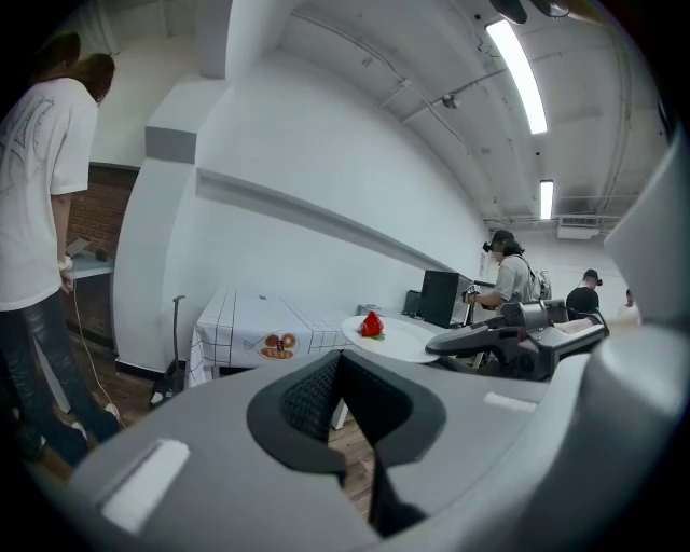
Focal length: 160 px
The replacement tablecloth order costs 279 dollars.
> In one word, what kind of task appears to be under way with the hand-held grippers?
Manipulation
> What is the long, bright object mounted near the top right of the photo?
A ceiling strip light
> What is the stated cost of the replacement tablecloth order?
The stated cost is 279 dollars.
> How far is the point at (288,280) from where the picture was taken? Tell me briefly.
Approximately 1.22 m.
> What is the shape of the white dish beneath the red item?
Round
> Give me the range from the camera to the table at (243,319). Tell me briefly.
Looks like 0.55 m.
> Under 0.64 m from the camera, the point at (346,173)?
No.
